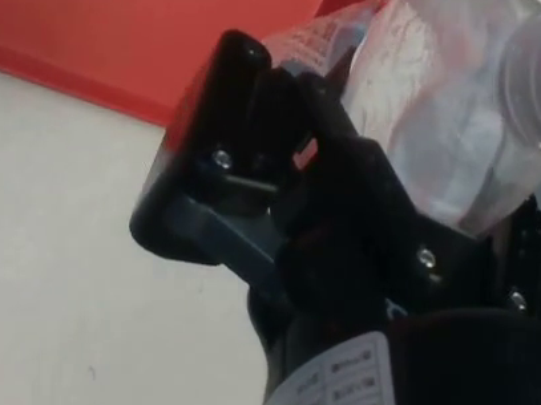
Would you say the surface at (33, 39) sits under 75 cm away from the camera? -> Yes
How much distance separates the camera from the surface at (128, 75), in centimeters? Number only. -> 44.9
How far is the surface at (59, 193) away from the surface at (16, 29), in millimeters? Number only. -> 99
